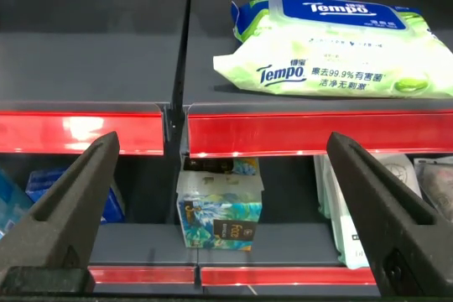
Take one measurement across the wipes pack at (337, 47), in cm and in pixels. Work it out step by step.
Actual size ≈ 15.9 cm
Edge pixels: (241, 45), (449, 50)
Size in the image = √((449 − 241)² + (50 − 45)²) = 208 px
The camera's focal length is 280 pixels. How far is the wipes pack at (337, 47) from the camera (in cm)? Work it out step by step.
Distance = focal length × actual size ÷ size in the image = 280 × 15.9 ÷ 208 = 21.4 cm
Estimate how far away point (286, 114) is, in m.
0.236
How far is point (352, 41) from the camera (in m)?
0.209
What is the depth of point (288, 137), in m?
0.242
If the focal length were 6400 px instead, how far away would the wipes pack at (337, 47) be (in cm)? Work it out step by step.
Distance = focal length × actual size ÷ size in the image = 6400 × 15.9 ÷ 208 = 489.2 cm
